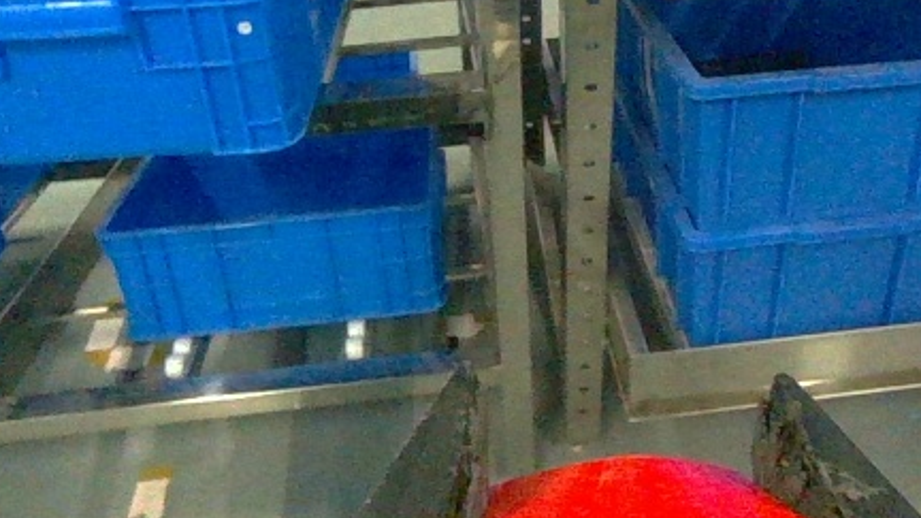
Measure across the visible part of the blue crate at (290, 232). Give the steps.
Real size ≈ 41.2 cm
Edges: (107, 252), (442, 217)
Size in the image = sqrt((442 - 107)^2 + (252 - 217)^2) = 337 px
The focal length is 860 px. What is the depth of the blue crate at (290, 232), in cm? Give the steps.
Depth = focal length * real size / size in the image = 860 * 41.2 / 337 = 105.1 cm
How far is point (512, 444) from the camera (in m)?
1.153
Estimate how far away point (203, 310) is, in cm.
110.3
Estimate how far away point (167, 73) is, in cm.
66.2
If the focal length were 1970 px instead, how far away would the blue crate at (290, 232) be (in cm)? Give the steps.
Depth = focal length * real size / size in the image = 1970 * 41.2 / 337 = 240.8 cm
